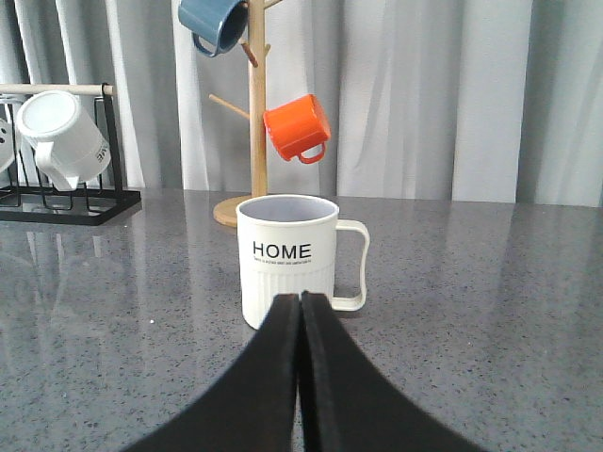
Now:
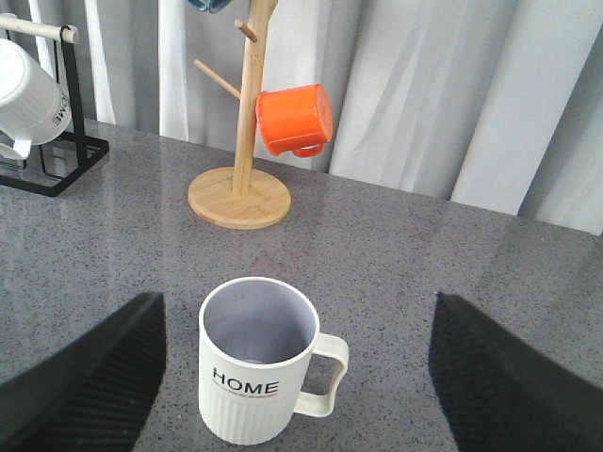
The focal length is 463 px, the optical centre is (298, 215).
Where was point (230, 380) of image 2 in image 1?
[268, 248]
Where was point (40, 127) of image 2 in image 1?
[86, 161]
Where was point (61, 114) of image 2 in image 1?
[103, 153]
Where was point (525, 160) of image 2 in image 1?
[505, 145]
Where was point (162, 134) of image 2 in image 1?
[186, 188]
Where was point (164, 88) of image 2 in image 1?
[185, 147]
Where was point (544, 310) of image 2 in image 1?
[555, 249]
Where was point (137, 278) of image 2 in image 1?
[176, 259]
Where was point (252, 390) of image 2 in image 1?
[289, 254]
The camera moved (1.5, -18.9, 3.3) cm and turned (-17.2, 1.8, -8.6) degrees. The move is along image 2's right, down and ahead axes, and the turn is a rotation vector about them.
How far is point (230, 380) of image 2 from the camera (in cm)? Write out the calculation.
Match in image 1: (268, 248)
Lens distortion: small
Without the rotation = (268, 248) rotated by (17.2, -1.8, 8.6) degrees = (258, 101)
Parallax in y = 101 - 380 = -279 px
Pixels from centre = 101 - 215 = -114 px
Depth = (focal length * move down - pixels from centre * move ahead) / parallax = (463 * (-18.9) - (-114) * 3.3) / (-279) = (-8750.7 - (-376.2)) / (-279) = -8374.5 / (-279) = 30.0 cm
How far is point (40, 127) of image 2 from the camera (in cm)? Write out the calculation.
Match in image 1: (86, 161)
Lens distortion: small
Without the rotation = (86, 161) rotated by (17.2, -1.8, 8.6) degrees = (69, -29)
Parallax in y = -29 - 127 = -156 px
Pixels from centre = -29 - 215 = -244 px
Depth = (focal length * move down - pixels from centre * move ahead) / parallax = (463 * (-18.9) - (-244) * 3.3) / (-156) = (-8750.7 - (-805.2)) / (-156) = -7945.5 / (-156) = 50.9 cm
